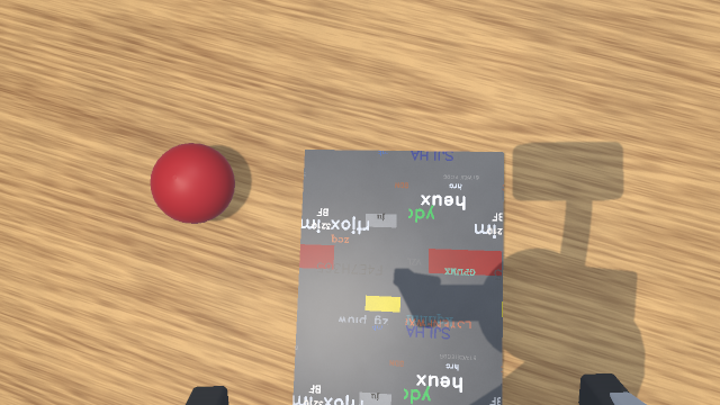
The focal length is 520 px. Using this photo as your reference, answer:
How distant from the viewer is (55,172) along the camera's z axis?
408 mm

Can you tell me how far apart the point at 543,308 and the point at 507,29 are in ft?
0.662

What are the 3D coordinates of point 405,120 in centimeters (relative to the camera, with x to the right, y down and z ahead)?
(3.4, -6.0, 38.0)

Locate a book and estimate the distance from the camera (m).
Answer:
(401, 278), 0.356 m

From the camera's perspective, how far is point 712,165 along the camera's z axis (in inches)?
13.88

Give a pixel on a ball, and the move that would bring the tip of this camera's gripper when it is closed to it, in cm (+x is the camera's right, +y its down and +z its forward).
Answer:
(192,183), offset (-12.1, -6.5, 19.4)

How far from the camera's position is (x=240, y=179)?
39.0 centimetres

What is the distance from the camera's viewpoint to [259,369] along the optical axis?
14.70 inches

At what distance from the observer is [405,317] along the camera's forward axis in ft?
1.159

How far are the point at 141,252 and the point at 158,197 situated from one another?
7.2cm

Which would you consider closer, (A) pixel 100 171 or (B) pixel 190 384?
(B) pixel 190 384

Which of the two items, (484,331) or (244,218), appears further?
(244,218)

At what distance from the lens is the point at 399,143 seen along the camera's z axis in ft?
1.243

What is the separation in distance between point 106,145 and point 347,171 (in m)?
0.195

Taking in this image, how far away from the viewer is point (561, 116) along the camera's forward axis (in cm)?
36.7

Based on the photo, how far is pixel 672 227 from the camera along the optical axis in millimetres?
351

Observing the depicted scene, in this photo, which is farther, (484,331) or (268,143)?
(268,143)

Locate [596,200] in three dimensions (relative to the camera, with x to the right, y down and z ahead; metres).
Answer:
(0.164, -0.001, 0.359)

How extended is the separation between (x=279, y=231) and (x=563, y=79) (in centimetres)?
23.3
